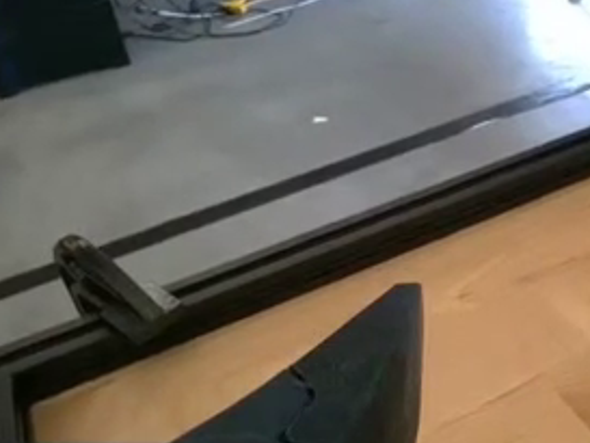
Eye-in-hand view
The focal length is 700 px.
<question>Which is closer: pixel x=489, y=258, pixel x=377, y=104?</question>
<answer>Pixel x=489, y=258</answer>
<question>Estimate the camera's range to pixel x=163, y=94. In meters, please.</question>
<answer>2.42 m</answer>
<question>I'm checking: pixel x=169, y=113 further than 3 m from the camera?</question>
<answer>No</answer>
